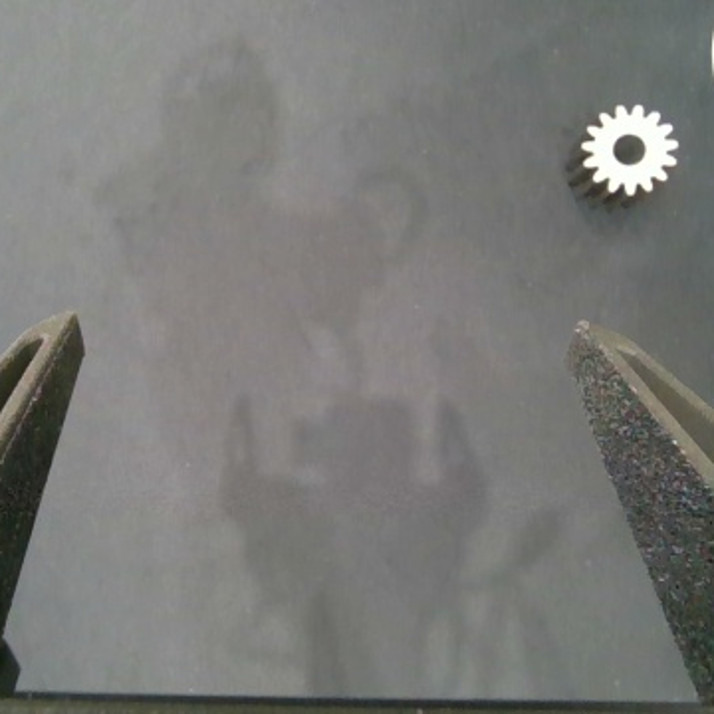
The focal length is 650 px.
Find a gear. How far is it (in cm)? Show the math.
Position in the image: (625, 159)
Edges: (608, 200), (646, 113)
Size in the image = sqrt((646 - 608)^2 + (200 - 113)^2) = 95 px
True size ≈ 4.2 cm
Distance = focal length * true size / size in the image = 650 * 4.2 / 95 = 28.7 cm
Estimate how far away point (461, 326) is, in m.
0.327
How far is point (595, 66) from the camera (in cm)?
32.2
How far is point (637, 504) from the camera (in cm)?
10.2
